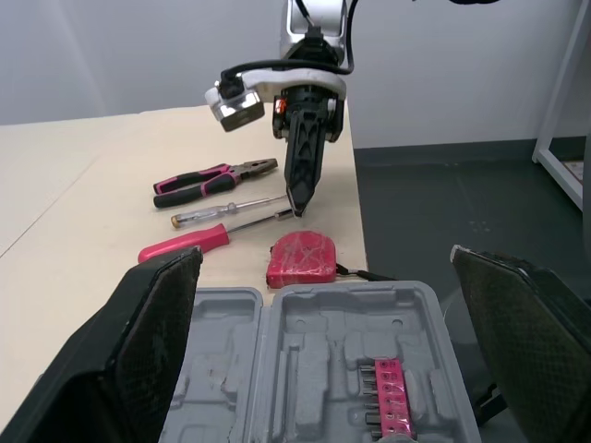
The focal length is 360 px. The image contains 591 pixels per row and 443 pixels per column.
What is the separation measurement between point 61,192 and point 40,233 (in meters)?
0.091

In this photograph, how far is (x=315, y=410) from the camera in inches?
8.30

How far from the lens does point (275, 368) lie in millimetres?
230

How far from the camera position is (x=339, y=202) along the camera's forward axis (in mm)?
392

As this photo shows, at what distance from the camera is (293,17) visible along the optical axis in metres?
0.305

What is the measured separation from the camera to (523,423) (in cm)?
7.1

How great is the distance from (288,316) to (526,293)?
21.7cm

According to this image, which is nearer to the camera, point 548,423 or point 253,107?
point 548,423

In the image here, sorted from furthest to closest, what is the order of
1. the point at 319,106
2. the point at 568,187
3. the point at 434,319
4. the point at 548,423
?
1. the point at 568,187
2. the point at 319,106
3. the point at 434,319
4. the point at 548,423

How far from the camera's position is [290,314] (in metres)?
0.275

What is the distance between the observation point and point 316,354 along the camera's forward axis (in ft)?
0.781

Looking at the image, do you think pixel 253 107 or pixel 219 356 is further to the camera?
pixel 253 107

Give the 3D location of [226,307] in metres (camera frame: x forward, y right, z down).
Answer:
(0.290, -0.057, 0.068)

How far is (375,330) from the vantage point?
0.854ft

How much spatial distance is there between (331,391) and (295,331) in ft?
0.165

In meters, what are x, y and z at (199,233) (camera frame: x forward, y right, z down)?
(0.357, -0.096, 0.011)

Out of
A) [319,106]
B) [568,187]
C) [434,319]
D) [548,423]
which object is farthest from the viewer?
[568,187]

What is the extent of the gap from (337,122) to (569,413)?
0.274 m

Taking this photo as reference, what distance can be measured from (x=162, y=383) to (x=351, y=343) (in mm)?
191

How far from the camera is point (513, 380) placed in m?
0.074

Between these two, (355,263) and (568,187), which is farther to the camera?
(568,187)

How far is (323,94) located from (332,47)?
0.151 feet

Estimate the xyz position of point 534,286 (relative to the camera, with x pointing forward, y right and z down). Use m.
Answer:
(0.070, 0.046, 0.012)
